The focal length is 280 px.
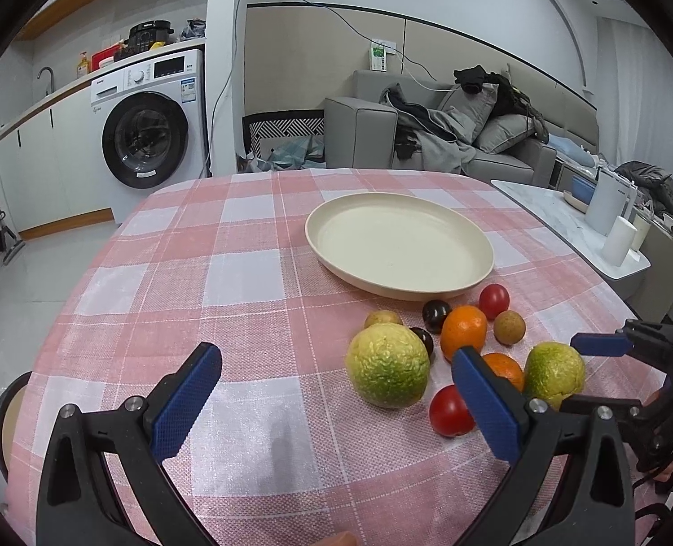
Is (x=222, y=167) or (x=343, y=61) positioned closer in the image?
(x=222, y=167)

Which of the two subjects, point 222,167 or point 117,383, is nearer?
point 117,383

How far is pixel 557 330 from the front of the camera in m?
0.20

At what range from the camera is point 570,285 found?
10.09 inches

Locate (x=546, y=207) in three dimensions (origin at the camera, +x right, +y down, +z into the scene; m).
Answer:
(0.717, -0.217, 0.723)

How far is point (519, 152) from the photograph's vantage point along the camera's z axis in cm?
135.8

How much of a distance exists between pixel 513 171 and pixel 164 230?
1603mm

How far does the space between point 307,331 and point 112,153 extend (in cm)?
138.1

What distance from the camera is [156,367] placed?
0.16 metres

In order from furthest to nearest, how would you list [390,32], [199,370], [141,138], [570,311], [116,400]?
1. [390,32]
2. [141,138]
3. [570,311]
4. [116,400]
5. [199,370]

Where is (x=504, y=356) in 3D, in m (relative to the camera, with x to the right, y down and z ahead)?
(0.108, 0.054, 0.149)

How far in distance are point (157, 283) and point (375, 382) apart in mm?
219

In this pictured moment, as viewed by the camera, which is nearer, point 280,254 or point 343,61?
point 280,254

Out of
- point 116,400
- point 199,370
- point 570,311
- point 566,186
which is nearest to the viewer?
point 199,370

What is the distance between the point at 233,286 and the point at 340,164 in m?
1.20

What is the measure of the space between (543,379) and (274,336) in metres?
0.19

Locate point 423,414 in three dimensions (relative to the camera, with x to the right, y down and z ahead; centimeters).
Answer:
(5.4, 8.9, 15.0)

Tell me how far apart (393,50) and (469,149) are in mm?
888

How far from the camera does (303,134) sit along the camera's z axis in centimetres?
161.9

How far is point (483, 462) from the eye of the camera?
118 millimetres

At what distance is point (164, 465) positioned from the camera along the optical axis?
0.11m

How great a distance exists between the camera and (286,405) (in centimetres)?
15.2

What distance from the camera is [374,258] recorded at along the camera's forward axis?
269mm
